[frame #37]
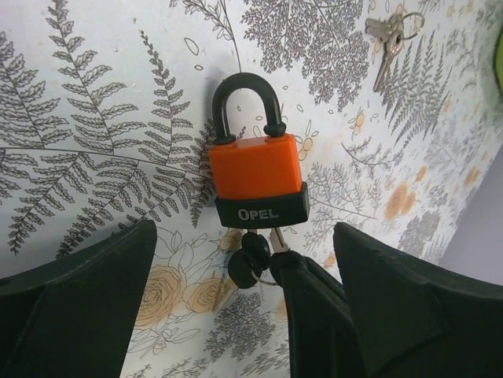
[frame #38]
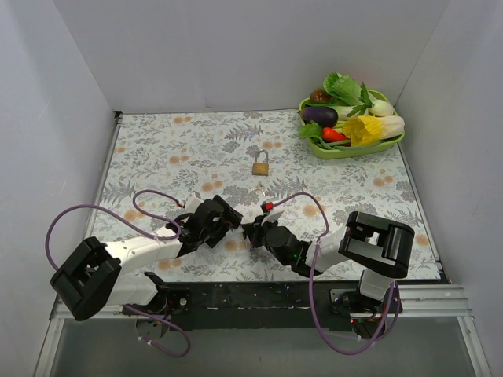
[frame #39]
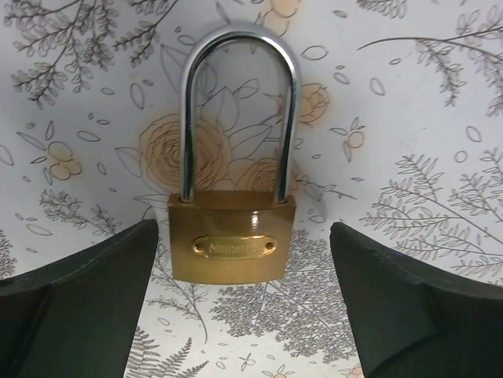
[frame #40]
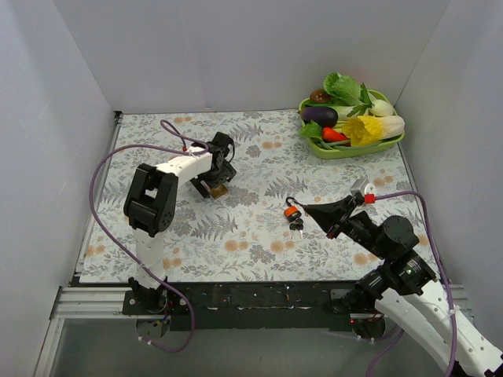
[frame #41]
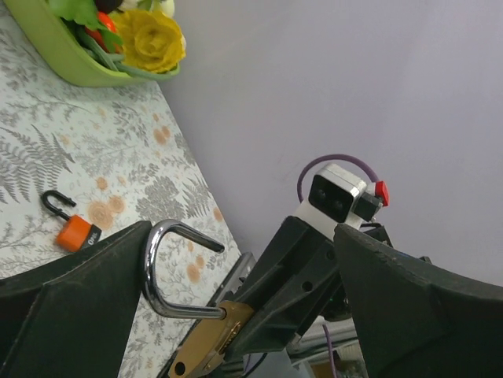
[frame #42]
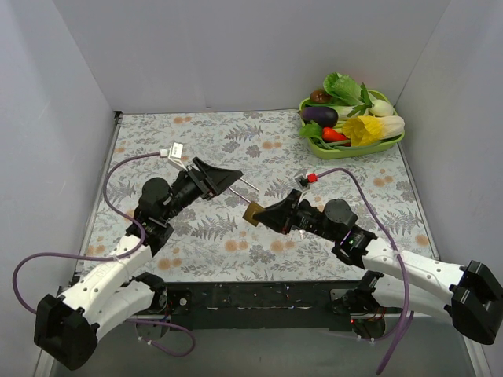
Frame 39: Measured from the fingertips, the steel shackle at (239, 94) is 6.2 centimetres away.
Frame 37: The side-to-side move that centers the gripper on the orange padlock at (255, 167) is 0.6 centimetres to the right.
